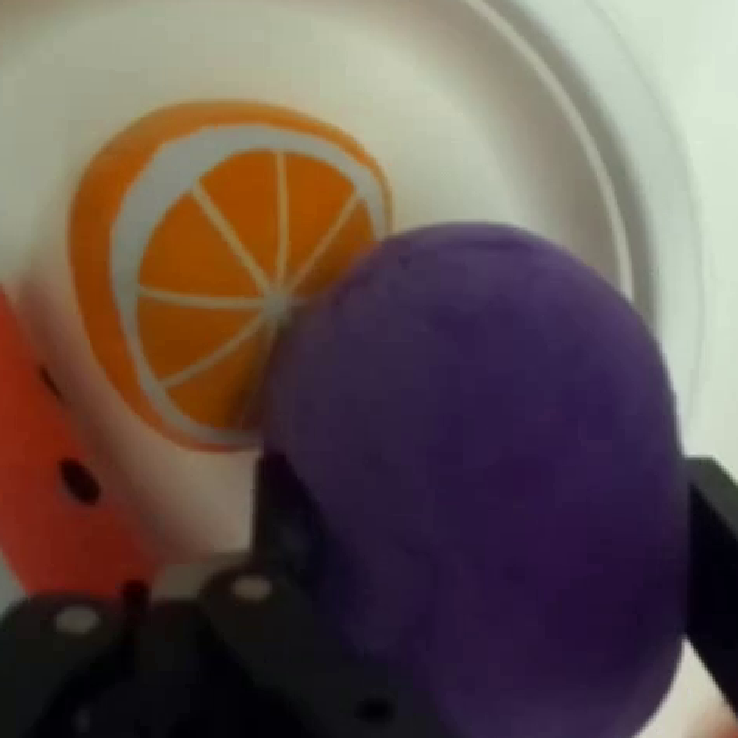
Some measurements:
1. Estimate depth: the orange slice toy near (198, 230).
Looks like 19.9 cm.
